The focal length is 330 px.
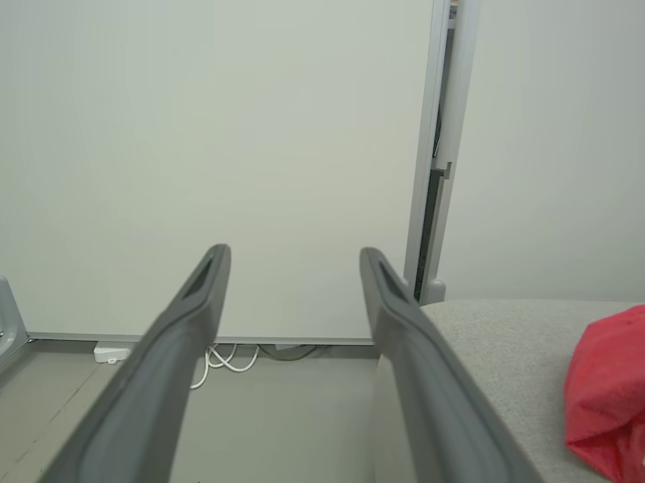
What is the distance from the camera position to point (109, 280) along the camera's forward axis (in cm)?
72.8

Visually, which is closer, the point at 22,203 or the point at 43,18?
the point at 43,18

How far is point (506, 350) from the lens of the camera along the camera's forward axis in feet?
1.191

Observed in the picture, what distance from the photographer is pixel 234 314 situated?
77.1cm

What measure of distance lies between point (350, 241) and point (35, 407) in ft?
2.569

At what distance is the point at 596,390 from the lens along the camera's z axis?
0.228 m

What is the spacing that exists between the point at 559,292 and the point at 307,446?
645 mm

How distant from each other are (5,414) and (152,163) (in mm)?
634

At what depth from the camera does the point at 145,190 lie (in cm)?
65.5

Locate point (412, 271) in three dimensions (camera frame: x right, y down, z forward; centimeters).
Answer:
(19.5, 6.7, 74.7)

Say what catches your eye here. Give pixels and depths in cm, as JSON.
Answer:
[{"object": "red garment", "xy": [642, 382], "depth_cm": 20.5}]

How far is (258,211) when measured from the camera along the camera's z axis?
2.236ft

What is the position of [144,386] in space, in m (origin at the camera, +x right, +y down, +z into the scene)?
(-0.033, 0.027, 0.058)

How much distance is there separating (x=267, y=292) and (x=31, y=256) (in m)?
0.553

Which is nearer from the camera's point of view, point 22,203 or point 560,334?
point 560,334

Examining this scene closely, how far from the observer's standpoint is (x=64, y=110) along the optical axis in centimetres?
59.0

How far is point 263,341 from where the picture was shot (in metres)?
0.804

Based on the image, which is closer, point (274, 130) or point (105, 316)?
point (274, 130)
